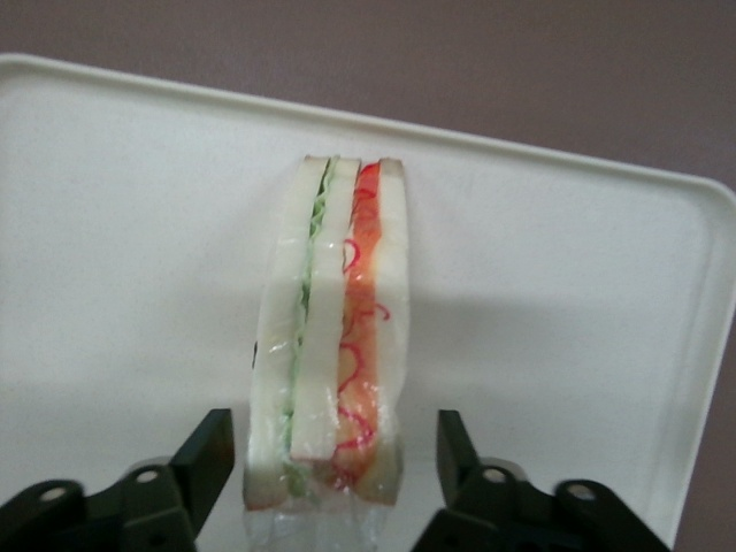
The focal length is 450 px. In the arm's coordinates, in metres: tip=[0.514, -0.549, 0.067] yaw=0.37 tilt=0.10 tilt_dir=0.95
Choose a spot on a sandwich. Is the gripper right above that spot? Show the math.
Sandwich: at (335, 381)
Where the gripper would land: (338, 424)
Error right in the picture ≈ -0.001 m
Error up in the picture ≈ 0.024 m
Picture right, in the arm's axes = (cos(yaw), sin(yaw)) = (cos(0.37), sin(0.37)) = (0.932, 0.362)
Picture up, in the arm's axes = (-sin(yaw), cos(yaw)) = (-0.362, 0.932)
Move = error right × picture right + error up × picture up = -0.001 × (0.932, 0.362) + 0.024 × (-0.362, 0.932) = (-0.010, 0.022) m
Goal = tip + move = (0.514, -0.549) + (-0.010, 0.022) = (0.504, -0.527) m
Distance to move = √((-0.010)² + 0.022²) = 0.024 m
Lined up (within 0.02 m)? 0.024 ≥ 0.02, so no
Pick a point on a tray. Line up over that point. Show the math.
Tray: at (116, 230)
Where the gripper would land: (338, 424)
Error right in the picture ≈ -0.101 m
Error up in the picture ≈ 0.072 m
Picture right, in the arm's axes = (cos(yaw), sin(yaw)) = (cos(0.37), sin(0.37)) = (0.932, 0.362)
Picture up, in the arm's axes = (-sin(yaw), cos(yaw)) = (-0.362, 0.932)
Move = error right × picture right + error up × picture up = -0.101 × (0.932, 0.362) + 0.072 × (-0.362, 0.932) = (-0.120, 0.031) m
Goal = tip + move = (0.514, -0.549) + (-0.120, 0.031) = (0.394, -0.518) m
Distance to move = √((-0.120)² + 0.031²) = 0.124 m
Lined up before moving (within 0.02 m)? 0.124 ≥ 0.02, so no
